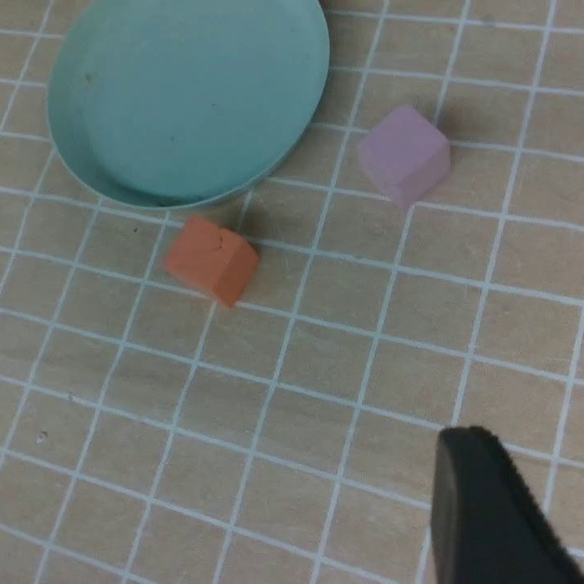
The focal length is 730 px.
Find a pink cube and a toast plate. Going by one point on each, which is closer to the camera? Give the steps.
Pink cube: at (404, 148), depth ~ 38.4 cm
Toast plate: at (188, 79), depth ~ 47.7 cm
Compare the depths: 38.4 < 47.7
Answer: pink cube
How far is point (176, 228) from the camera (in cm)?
44.8
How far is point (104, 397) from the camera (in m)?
0.426
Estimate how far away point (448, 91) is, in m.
0.425
